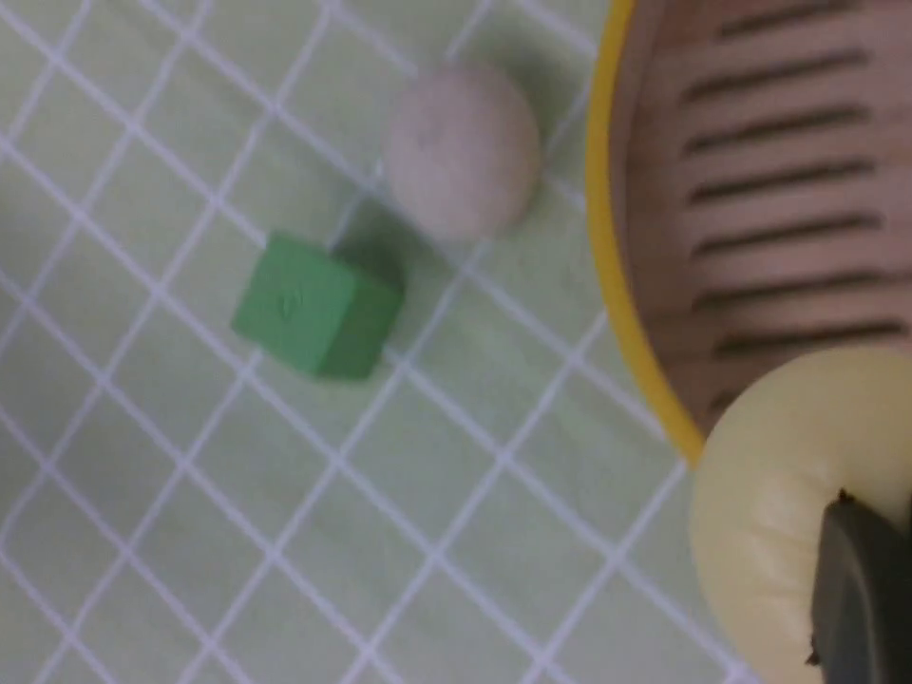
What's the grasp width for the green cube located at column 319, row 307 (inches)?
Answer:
Roughly 2.0 inches.
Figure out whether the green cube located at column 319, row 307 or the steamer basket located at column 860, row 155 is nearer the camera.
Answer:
I'd say the steamer basket.
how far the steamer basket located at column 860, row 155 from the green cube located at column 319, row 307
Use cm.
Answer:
~17.2 centimetres
